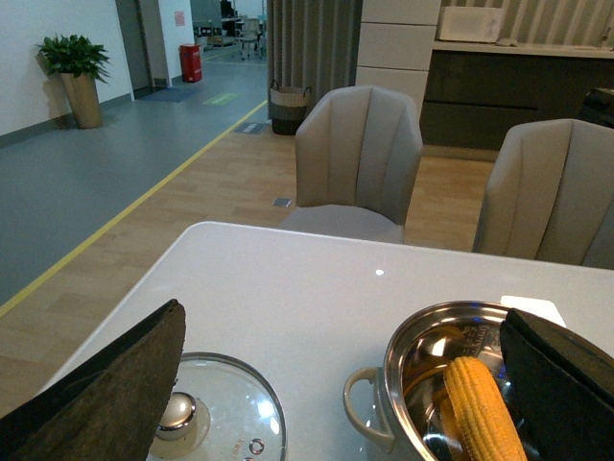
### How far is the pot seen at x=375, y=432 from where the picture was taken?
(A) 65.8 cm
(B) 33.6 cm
(B) 33.6 cm

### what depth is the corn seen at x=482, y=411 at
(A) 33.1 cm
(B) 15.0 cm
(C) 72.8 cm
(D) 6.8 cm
(A) 33.1 cm

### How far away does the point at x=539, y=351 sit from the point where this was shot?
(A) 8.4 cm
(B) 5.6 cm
(A) 8.4 cm

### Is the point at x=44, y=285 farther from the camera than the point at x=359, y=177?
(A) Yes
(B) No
(A) Yes

